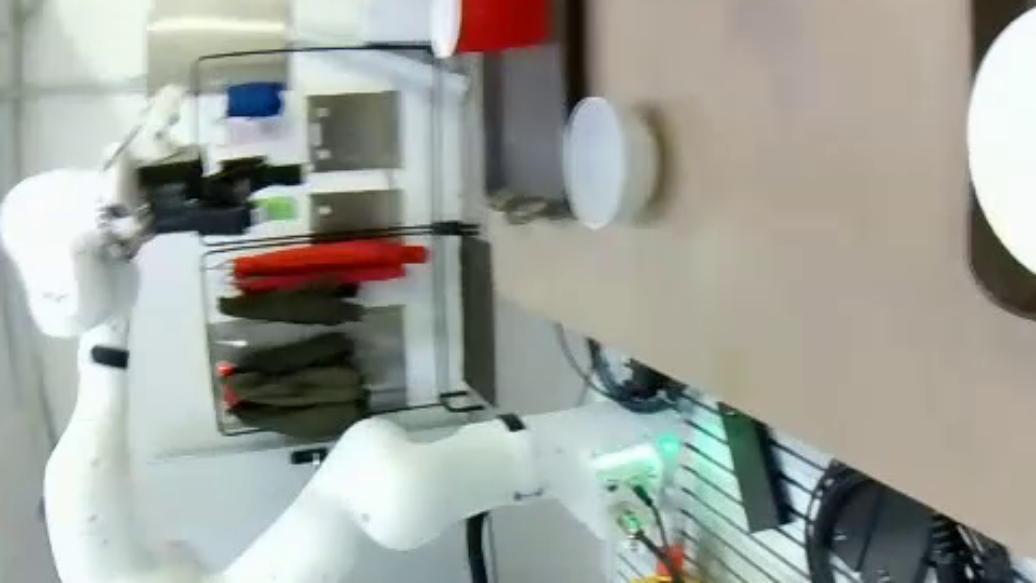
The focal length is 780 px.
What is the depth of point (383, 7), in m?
3.703
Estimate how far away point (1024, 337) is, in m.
0.350
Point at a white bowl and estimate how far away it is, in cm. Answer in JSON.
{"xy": [607, 145], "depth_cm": 62.9}
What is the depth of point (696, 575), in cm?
96.9
